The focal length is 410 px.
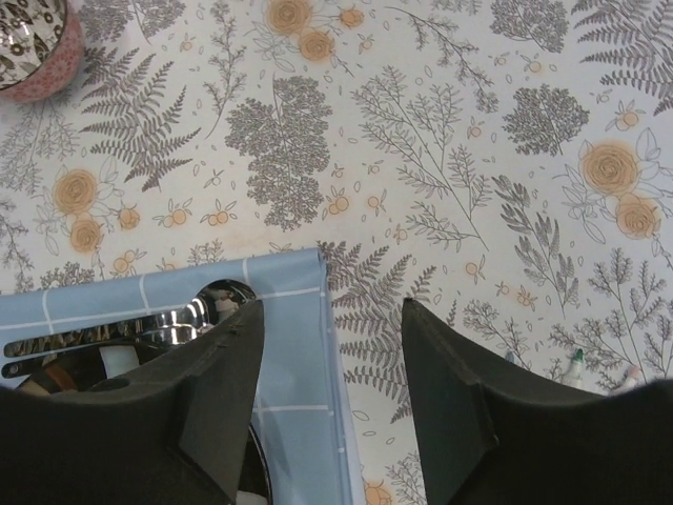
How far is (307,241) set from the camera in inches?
12.50

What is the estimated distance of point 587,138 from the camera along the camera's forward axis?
0.308 m

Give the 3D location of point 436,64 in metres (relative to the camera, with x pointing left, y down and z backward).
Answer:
(-0.081, -0.156, -0.332)

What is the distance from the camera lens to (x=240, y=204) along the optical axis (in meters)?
0.329

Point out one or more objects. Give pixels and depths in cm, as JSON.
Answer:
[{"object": "spoon", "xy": [158, 326], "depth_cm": 30.7}]

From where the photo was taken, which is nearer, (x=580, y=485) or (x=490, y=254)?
(x=580, y=485)

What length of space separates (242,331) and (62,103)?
1.204ft

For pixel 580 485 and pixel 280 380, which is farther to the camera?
pixel 280 380

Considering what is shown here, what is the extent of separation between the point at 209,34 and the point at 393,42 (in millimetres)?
161

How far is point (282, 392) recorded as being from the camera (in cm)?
29.2

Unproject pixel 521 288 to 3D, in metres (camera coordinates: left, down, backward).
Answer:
(-0.132, 0.023, -0.294)

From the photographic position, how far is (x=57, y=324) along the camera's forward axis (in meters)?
0.321

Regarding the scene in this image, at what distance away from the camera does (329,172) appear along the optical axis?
0.326 metres

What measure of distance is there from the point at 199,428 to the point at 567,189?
309 mm

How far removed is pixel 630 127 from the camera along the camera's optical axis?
0.306 meters

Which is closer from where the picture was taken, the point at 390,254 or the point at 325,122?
the point at 390,254

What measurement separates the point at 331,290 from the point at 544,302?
0.498 ft

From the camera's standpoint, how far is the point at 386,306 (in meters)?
0.302
